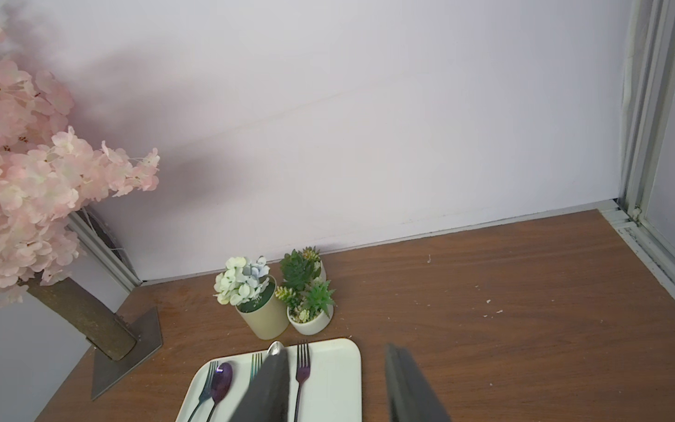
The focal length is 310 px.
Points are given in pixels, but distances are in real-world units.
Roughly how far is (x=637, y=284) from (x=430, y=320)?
27.6cm

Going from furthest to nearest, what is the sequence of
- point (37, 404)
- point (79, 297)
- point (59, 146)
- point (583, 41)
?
point (37, 404), point (79, 297), point (583, 41), point (59, 146)

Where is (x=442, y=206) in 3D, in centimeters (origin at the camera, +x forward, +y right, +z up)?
(61.6, 20.6, 1.1)

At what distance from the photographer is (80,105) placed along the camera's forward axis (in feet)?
1.886

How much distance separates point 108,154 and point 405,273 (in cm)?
51.2

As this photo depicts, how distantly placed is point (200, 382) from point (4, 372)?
0.455 meters

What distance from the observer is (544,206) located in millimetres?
589

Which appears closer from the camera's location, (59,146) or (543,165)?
(59,146)

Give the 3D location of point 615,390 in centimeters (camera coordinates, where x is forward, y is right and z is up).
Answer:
(36.3, 30.5, -18.3)

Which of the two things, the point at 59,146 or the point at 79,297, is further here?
the point at 79,297

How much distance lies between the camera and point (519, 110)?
50.2 cm

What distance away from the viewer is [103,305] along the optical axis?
0.644 metres

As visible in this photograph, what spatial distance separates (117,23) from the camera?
48.1cm

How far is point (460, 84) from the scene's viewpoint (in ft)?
1.604

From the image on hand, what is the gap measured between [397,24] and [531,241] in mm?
399

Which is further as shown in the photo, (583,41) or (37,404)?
(37,404)

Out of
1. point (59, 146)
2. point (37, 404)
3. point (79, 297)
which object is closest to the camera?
point (59, 146)

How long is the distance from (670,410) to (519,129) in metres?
0.365

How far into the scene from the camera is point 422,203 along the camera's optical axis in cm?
61.9

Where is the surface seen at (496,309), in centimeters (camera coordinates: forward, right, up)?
(47.8, 23.5, -13.4)

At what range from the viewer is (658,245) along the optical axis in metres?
0.495

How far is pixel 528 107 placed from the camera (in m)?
0.499

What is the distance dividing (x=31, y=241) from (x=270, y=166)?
381 millimetres
